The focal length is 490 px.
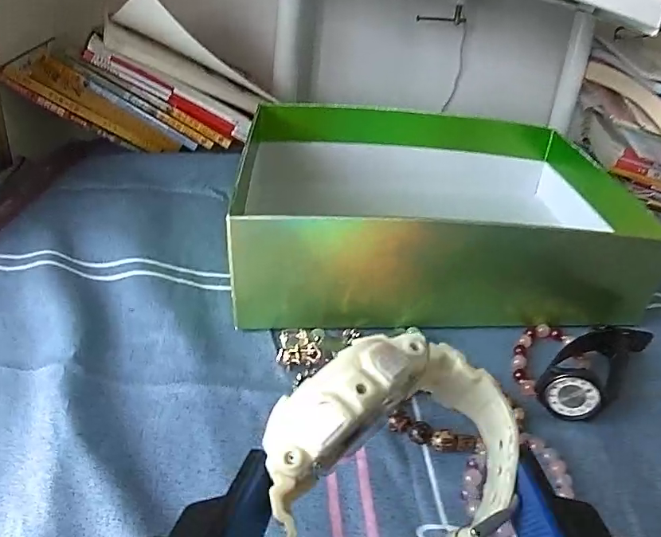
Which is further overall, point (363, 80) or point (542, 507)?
point (363, 80)

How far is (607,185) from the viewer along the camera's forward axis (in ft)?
1.11

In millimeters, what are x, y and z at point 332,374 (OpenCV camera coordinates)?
(0, 22, 103)

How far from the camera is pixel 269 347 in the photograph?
10.45 inches

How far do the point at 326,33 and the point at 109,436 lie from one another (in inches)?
20.77

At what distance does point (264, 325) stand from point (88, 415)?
10.9cm

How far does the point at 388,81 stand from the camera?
23.80 inches

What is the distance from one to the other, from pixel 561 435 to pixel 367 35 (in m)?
0.52

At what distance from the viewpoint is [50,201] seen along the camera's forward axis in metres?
0.40

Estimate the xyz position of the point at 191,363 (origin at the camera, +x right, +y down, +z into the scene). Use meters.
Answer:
(-0.075, 0.049, 0.250)

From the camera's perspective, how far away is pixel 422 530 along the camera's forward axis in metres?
0.18

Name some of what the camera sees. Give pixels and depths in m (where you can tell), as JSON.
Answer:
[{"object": "black watch", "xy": [579, 384], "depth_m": 0.214}, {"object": "cream white watch", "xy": [380, 416]}, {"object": "red bead bracelet", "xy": [525, 346]}, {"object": "open green box", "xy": [443, 280], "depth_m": 0.263}]

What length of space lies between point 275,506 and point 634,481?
200 millimetres

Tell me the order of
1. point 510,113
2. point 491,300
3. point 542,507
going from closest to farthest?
point 542,507
point 491,300
point 510,113

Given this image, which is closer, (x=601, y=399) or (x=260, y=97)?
(x=601, y=399)

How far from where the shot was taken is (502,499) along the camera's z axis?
0.320 ft

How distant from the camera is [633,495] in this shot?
0.609 feet

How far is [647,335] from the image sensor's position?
0.879ft
